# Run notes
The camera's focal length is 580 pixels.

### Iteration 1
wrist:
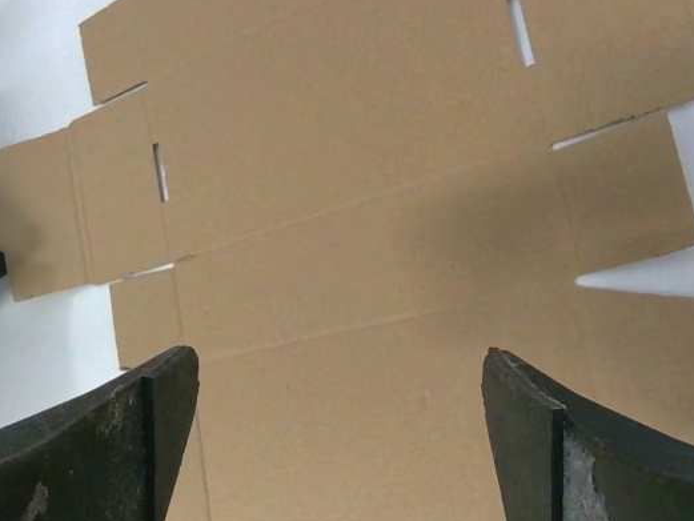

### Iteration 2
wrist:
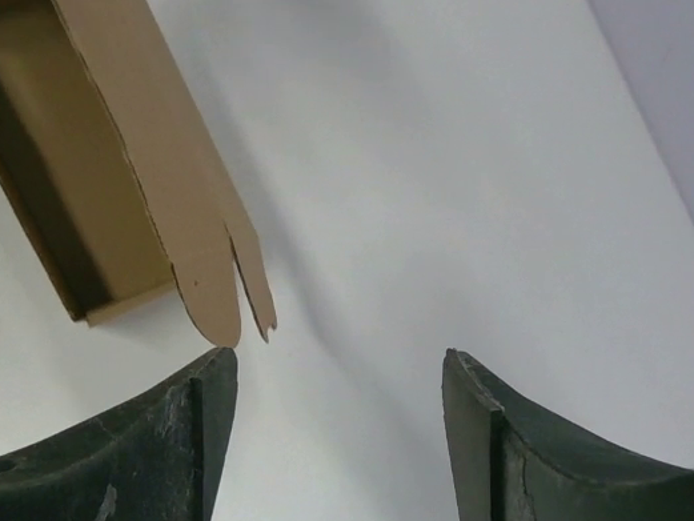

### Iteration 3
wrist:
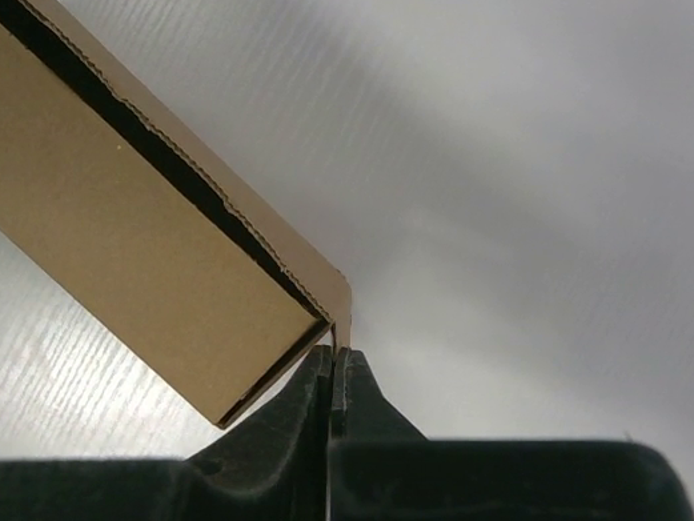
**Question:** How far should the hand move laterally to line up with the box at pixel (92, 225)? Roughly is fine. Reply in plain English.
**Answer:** From here, 74 mm to the left.

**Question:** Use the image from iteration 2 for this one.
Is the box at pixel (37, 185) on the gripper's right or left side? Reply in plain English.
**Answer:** Left.

